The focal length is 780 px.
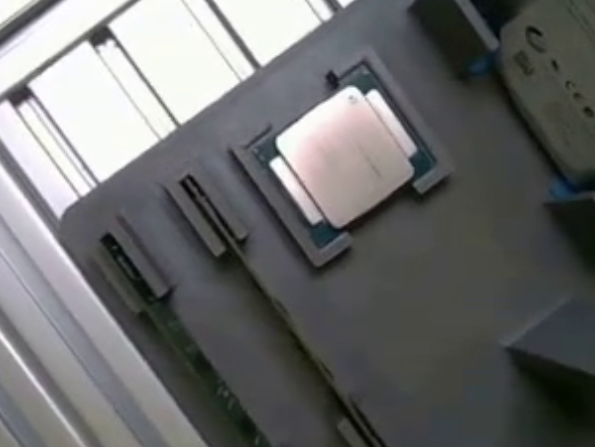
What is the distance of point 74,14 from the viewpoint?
0.312 metres

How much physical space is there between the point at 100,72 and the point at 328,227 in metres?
0.111

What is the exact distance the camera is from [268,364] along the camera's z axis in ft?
1.002

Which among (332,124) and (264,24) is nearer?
(332,124)

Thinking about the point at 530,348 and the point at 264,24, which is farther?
the point at 264,24

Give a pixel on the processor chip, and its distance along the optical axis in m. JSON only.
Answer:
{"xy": [342, 159], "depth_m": 0.297}

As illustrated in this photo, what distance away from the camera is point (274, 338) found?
306 millimetres

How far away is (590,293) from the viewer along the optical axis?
319mm

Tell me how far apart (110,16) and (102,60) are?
1.8 centimetres

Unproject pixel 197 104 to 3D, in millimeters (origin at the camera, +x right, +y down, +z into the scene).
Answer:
(-41, -47, 314)

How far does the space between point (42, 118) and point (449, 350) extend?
0.614ft

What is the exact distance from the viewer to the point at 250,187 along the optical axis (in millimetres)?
307

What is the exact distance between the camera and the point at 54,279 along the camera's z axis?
0.307 meters

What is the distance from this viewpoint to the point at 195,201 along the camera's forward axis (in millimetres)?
281

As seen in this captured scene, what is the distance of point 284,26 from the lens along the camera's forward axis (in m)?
0.319

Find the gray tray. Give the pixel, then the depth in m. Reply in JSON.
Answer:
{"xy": [467, 386], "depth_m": 0.312}

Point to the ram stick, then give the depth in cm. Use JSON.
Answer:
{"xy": [233, 400], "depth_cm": 29.8}

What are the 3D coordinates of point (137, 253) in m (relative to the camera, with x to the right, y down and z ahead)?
(-0.058, 0.011, 0.281)

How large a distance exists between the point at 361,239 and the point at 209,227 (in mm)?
63
